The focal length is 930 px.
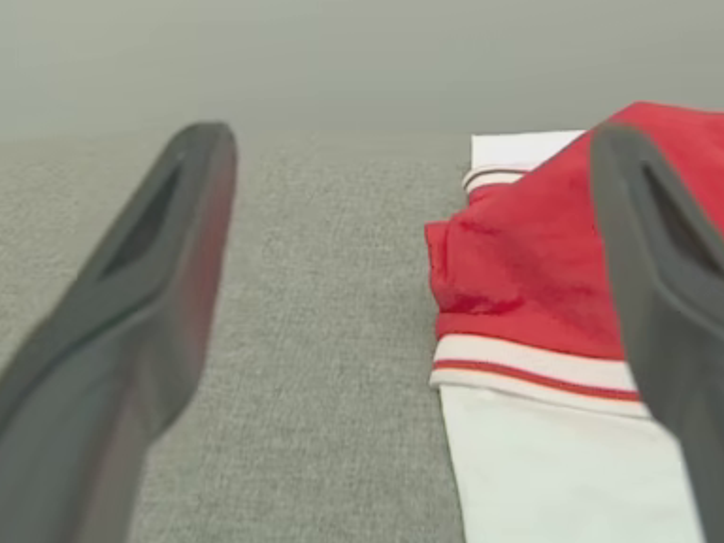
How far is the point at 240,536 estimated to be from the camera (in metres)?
0.261

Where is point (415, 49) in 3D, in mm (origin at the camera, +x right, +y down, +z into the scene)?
(43, -175, 719)

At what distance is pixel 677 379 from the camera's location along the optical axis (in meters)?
0.081

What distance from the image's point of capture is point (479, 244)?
0.296 metres

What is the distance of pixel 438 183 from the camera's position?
1.344ft

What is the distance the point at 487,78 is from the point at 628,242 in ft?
2.147

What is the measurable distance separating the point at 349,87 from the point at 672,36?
26.0 cm

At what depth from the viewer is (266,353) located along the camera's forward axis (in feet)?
1.043

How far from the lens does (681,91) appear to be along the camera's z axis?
0.696 m

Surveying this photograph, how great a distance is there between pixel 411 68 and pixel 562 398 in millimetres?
488

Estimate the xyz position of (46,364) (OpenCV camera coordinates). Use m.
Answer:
(-0.024, 0.007, 0.077)

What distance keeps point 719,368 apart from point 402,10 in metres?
0.660

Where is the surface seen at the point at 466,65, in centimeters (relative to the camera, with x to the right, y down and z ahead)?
(8.4, -16.3, 71.7)

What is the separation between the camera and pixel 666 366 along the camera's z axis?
0.268 ft

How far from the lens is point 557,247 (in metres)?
0.287

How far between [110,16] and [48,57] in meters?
0.072

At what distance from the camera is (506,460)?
0.269 metres
